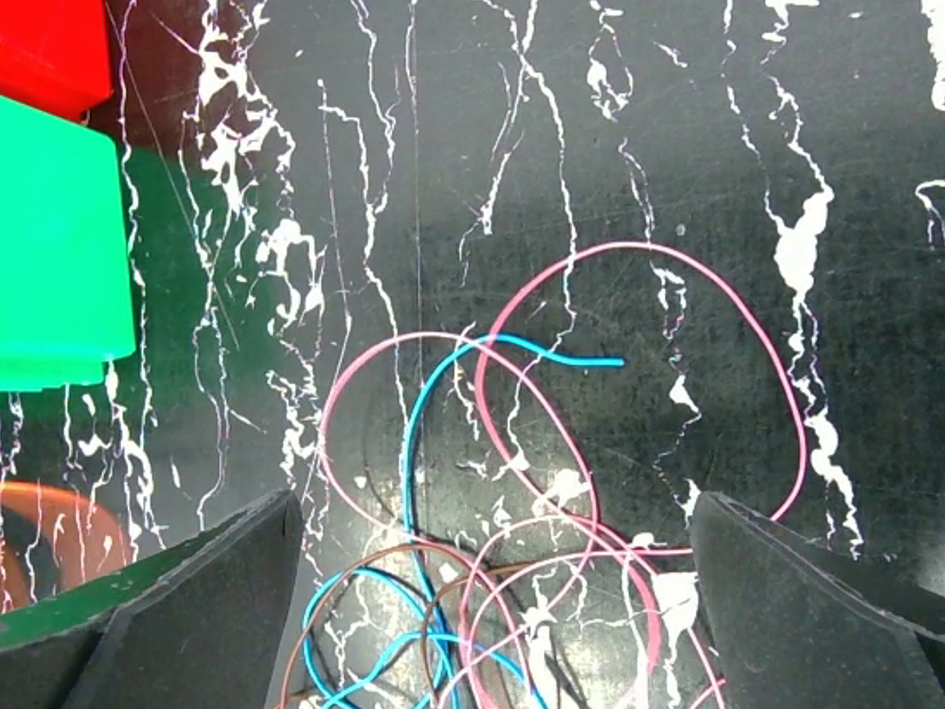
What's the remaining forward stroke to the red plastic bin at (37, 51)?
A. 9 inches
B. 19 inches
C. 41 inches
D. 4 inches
A
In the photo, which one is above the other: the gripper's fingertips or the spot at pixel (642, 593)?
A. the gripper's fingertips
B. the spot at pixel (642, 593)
A
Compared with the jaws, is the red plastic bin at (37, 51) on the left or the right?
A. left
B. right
A
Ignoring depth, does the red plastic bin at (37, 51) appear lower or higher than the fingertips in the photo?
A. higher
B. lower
A
